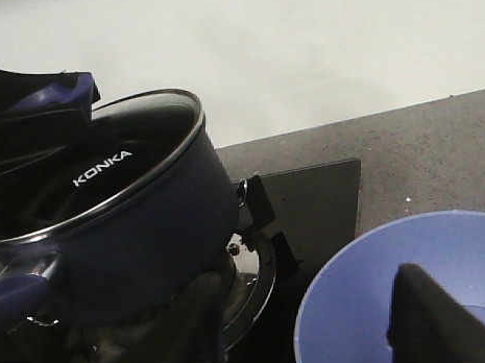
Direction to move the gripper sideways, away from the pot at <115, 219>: right.
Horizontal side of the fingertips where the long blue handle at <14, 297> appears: left
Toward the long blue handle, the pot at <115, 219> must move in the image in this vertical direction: down.
